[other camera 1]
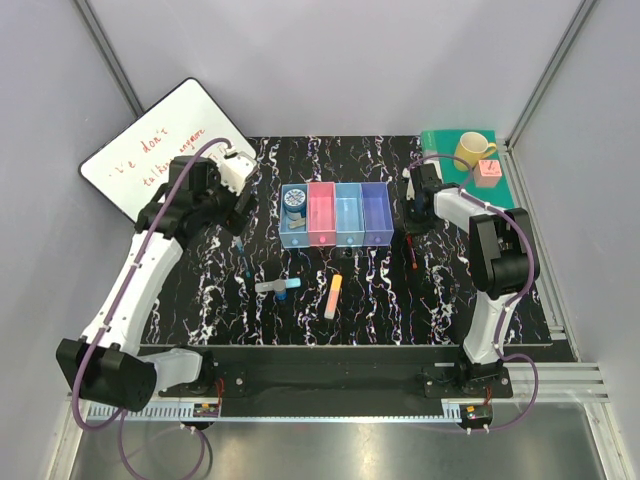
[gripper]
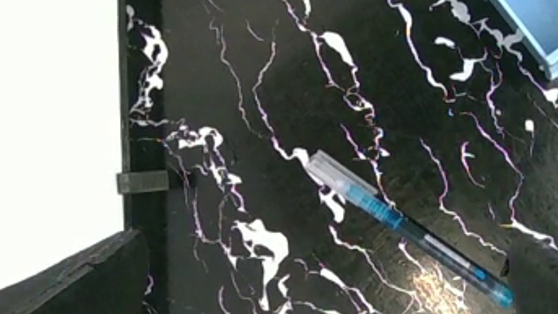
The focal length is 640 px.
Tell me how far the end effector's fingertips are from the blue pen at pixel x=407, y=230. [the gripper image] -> 22.3 cm.
